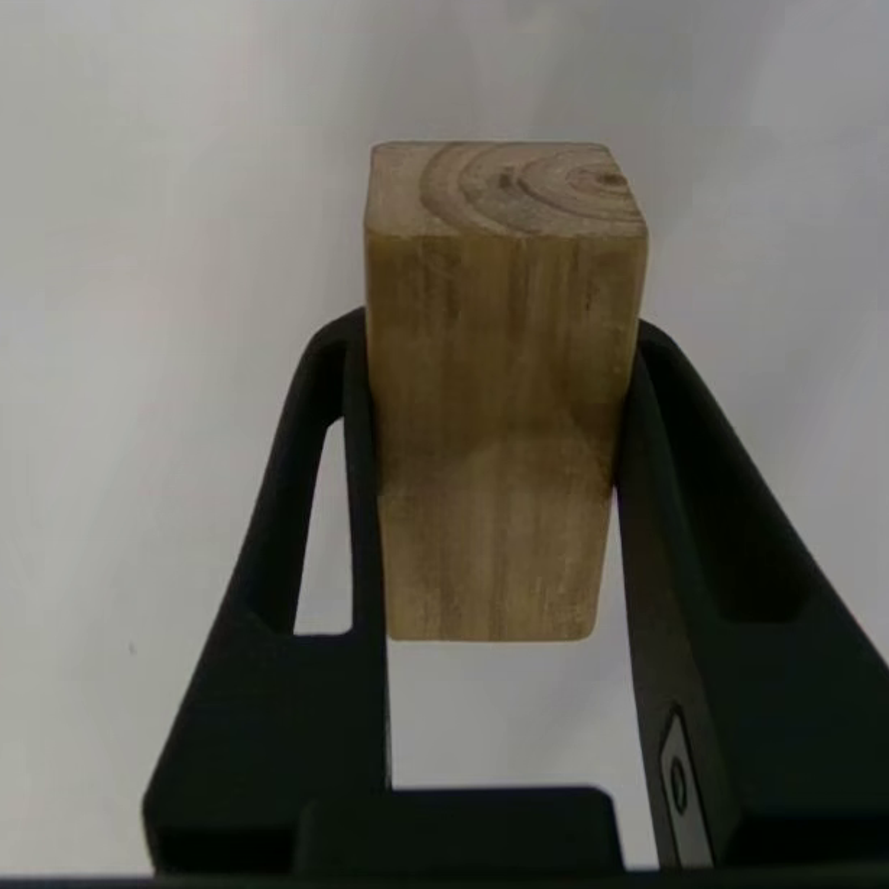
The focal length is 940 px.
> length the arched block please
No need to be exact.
~6 centimetres
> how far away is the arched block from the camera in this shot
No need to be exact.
~10 centimetres
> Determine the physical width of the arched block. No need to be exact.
~3 centimetres
